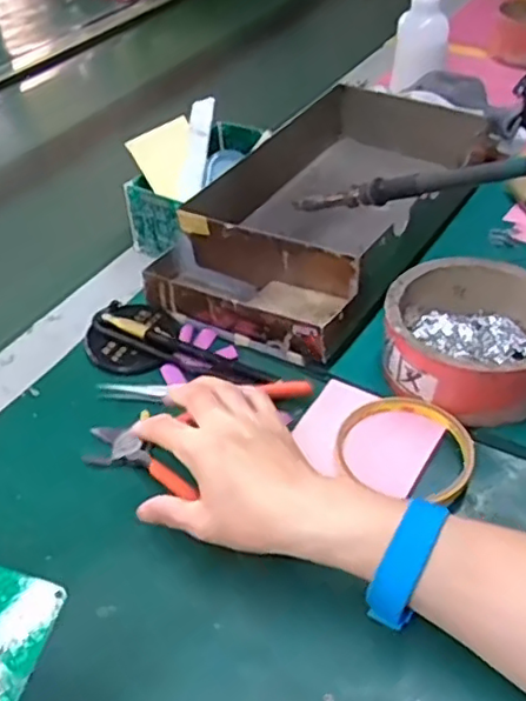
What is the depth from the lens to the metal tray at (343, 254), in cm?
62.7
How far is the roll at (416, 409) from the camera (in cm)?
45.9
